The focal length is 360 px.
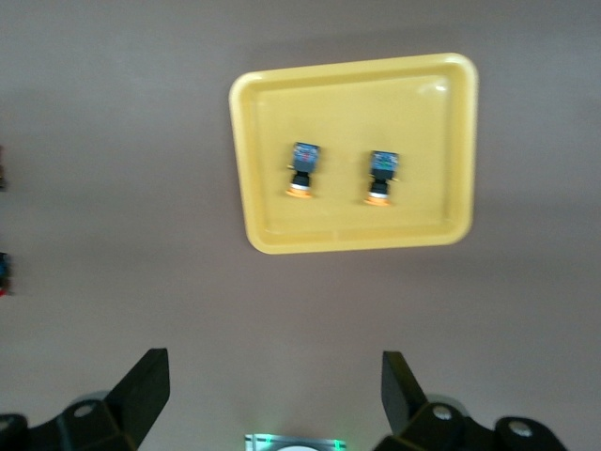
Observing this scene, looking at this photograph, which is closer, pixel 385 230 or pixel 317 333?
pixel 385 230

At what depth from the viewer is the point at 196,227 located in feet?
1.935

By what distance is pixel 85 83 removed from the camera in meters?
0.538

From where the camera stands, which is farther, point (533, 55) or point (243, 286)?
point (243, 286)

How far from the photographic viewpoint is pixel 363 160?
0.544 m

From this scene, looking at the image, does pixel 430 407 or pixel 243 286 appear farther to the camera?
pixel 243 286

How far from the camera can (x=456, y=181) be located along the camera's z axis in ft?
1.732

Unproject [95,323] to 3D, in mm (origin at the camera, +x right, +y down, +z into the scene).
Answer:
(-376, 175, 652)

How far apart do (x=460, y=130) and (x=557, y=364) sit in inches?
17.19

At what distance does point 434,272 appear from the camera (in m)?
0.582

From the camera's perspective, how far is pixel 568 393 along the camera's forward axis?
24.52 inches

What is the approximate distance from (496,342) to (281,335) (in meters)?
0.364

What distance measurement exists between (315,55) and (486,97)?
0.811 ft

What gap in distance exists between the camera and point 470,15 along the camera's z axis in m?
0.481

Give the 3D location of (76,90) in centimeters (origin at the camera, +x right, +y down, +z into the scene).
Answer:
(-34.1, -20.5, 54.2)

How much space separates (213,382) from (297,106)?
509mm

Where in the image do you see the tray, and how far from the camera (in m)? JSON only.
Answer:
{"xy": [451, 225], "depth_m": 0.546}

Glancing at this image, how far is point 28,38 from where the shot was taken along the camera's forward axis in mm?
527
